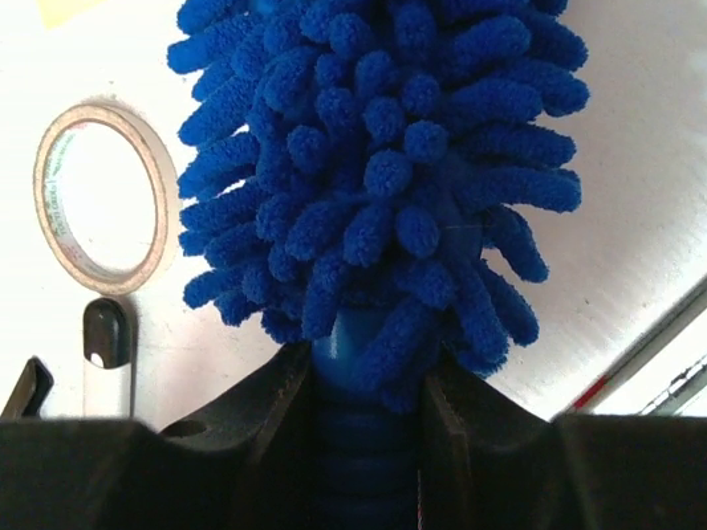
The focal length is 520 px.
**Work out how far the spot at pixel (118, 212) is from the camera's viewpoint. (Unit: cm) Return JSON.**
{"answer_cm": 26.2}

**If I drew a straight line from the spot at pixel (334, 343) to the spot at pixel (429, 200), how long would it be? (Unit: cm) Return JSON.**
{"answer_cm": 3.4}

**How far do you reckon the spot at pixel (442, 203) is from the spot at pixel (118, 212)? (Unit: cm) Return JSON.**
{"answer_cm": 21.1}

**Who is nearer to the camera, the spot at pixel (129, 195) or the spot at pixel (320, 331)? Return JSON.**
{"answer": "spot at pixel (320, 331)"}

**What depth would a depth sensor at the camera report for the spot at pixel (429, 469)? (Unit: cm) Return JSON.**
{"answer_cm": 9.5}

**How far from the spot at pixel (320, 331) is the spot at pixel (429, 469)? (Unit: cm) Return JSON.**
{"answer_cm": 3.3}

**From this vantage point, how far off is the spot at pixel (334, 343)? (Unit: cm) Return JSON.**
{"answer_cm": 10.5}

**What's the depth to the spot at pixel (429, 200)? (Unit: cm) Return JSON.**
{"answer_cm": 10.0}

